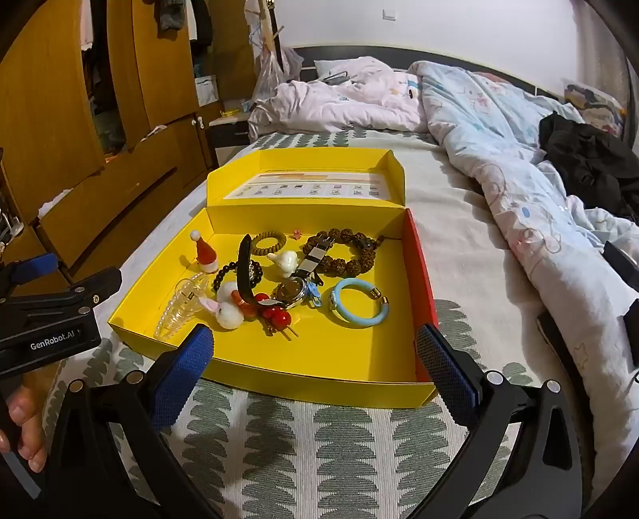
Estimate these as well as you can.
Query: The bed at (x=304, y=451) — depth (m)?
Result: 0.159
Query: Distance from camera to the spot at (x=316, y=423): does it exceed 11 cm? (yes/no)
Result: yes
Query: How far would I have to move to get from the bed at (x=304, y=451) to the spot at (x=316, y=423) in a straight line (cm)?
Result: 2.8
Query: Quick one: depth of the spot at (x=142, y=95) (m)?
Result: 0.860
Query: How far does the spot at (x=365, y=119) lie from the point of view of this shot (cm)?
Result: 78.6
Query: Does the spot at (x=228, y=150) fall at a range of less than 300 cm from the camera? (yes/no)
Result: yes
